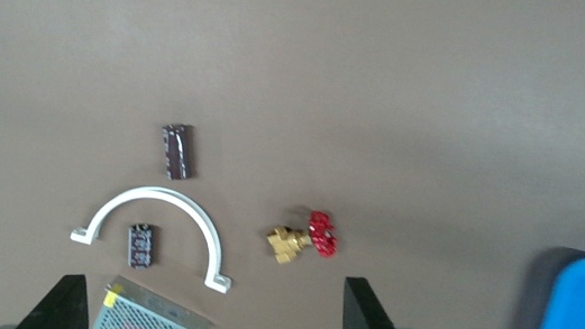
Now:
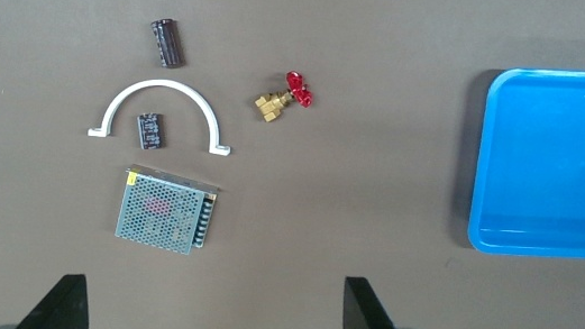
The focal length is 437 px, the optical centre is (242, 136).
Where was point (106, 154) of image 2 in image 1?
[88, 259]
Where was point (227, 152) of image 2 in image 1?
[227, 284]
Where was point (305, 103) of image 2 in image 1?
[327, 253]
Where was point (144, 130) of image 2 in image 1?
[133, 246]
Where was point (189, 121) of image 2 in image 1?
[188, 241]
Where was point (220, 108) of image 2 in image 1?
[227, 233]
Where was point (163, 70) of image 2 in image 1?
[168, 179]
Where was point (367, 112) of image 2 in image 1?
[400, 270]
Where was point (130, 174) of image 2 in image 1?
[109, 294]
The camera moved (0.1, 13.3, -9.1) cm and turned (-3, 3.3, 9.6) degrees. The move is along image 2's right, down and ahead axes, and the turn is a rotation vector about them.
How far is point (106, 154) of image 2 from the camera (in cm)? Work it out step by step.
Match in image 1: (88, 259)
Lens distortion: small
Without the rotation = (88, 259) rotated by (3, -3.3, -9.6) degrees = (83, 263)
Shift in y = 263 − 154 = 109 px
Pixels from centre = 263 − 136 = 127 px
Depth = (focal length × move down − pixels from centre × move ahead) / shift = (437 × 13.3 − 127 × (-9.1)) / 109 = (5812.1 − (-1155.7)) / 109 = 6967.8 / 109 = 63.9 cm
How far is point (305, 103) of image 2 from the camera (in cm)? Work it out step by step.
Match in image 1: (327, 253)
Lens distortion: small
Without the rotation = (327, 253) rotated by (3, -3.3, -9.6) degrees = (316, 214)
Shift in y = 214 − 103 = 111 px
Pixels from centre = 214 − 136 = 78 px
Depth = (focal length × move down − pixels from centre × move ahead) / shift = (437 × 13.3 − 78 × (-9.1)) / 111 = (5812.1 − (-709.8)) / 111 = 6521.9 / 111 = 58.8 cm
